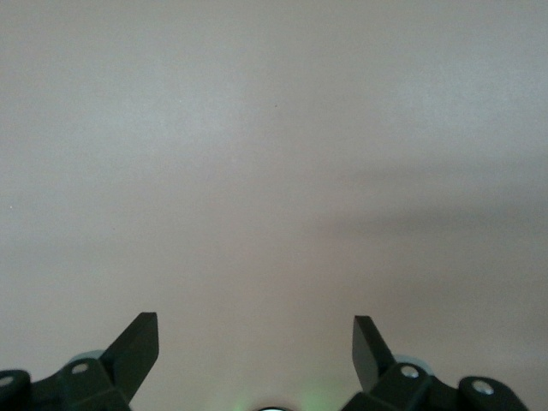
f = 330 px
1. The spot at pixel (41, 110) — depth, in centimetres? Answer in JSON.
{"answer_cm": 58}
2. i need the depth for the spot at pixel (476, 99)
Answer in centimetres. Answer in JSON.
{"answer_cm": 56}
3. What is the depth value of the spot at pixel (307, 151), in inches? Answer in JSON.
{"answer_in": 23}
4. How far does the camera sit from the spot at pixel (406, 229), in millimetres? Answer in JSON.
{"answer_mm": 610}
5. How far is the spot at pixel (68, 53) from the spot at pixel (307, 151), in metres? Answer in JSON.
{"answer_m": 0.44}
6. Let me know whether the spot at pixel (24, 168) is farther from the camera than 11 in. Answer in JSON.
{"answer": true}
